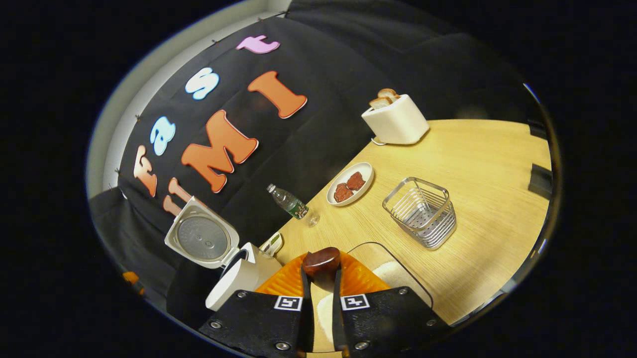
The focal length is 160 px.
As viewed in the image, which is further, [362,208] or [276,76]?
[276,76]

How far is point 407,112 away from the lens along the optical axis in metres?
0.370

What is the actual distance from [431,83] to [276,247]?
1.115m

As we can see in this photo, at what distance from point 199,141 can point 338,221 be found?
0.759 meters

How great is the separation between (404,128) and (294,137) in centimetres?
48.1

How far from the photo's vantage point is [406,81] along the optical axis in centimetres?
56.7

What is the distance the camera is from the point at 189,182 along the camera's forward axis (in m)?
0.645

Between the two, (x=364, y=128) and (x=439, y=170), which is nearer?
(x=439, y=170)

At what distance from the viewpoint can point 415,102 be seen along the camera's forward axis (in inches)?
25.26

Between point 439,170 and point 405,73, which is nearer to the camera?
point 439,170

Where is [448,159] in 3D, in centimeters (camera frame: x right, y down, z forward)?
(30.5, -6.3, 28.6)

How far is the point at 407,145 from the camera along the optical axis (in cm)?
47.3

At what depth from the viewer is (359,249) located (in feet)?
1.020

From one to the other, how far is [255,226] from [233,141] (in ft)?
1.704

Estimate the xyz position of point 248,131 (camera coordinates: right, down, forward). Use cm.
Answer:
(-33.3, -26.7, 64.8)

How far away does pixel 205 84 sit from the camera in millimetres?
508

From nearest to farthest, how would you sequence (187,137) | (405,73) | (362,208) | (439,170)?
(439,170) → (362,208) → (405,73) → (187,137)

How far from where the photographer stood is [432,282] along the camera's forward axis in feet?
0.461

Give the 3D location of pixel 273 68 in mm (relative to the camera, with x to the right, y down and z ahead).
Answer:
(-230, -636, 567)

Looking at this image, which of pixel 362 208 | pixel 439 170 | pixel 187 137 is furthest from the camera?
pixel 187 137

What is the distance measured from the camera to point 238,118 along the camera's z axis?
617 mm

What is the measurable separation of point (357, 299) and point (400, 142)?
1.720 ft

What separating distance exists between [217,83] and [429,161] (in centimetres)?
97.0
